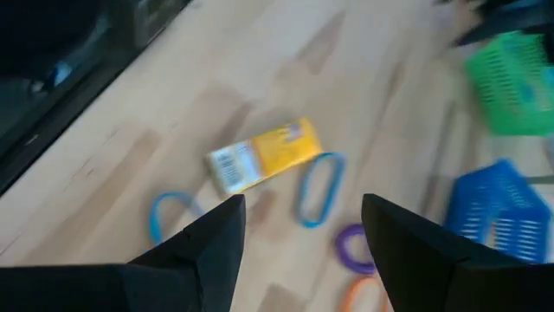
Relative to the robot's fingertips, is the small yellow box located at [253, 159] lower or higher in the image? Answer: higher
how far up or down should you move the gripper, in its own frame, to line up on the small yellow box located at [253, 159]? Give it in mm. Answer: 26 down
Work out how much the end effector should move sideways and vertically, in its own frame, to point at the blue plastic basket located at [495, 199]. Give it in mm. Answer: 210 right, 89 down
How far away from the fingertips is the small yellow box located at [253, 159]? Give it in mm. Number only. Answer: 119
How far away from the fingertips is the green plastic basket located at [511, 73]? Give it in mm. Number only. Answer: 422
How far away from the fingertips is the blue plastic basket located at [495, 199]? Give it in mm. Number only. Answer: 279
